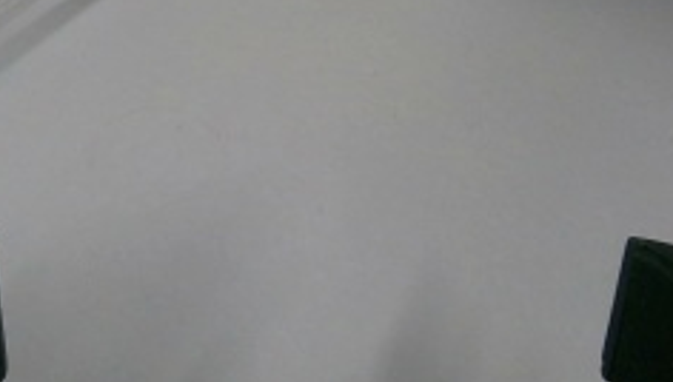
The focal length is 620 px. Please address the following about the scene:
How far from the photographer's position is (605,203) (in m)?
0.20

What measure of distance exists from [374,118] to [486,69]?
0.174ft

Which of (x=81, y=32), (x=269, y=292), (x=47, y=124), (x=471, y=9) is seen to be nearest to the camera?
(x=269, y=292)

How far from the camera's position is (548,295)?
0.564 ft

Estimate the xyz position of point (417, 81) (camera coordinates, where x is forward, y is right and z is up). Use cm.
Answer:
(22.0, 2.7, 3.8)

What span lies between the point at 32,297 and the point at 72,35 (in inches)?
4.02

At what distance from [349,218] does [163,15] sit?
0.10 metres

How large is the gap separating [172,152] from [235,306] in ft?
0.18

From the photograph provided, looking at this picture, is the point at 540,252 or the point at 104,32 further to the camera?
the point at 104,32

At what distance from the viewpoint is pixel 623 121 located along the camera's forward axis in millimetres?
227

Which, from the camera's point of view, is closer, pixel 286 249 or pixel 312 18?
pixel 286 249

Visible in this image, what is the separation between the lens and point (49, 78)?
18.6cm

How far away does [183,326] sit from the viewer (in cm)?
14.3

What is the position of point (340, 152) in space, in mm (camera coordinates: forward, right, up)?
(190, 1, 12)

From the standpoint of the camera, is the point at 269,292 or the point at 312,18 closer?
the point at 269,292

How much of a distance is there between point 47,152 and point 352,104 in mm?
97

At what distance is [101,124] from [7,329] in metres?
0.07

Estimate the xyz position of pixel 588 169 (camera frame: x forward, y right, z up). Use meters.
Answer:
(0.208, 0.078, 0.006)

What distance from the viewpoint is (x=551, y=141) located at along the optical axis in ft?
0.70

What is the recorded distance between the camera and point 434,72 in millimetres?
225

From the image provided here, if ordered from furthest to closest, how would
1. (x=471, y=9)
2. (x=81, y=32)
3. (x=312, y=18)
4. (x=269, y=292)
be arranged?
(x=471, y=9) → (x=312, y=18) → (x=81, y=32) → (x=269, y=292)

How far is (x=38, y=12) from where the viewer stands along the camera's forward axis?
0.20 m

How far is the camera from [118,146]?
17.4 centimetres
